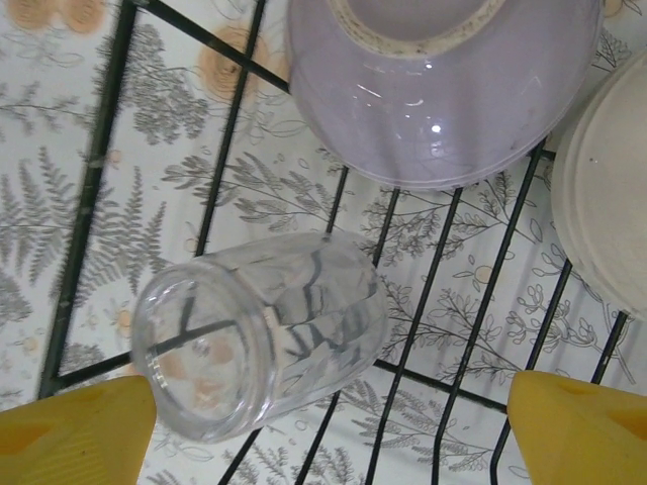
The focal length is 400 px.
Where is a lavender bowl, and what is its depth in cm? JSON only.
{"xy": [435, 91], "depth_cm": 11.1}
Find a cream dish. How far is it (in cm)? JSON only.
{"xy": [607, 212], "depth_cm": 12.5}
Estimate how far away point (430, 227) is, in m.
0.20
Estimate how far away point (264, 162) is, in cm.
21.5
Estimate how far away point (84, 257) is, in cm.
11.0
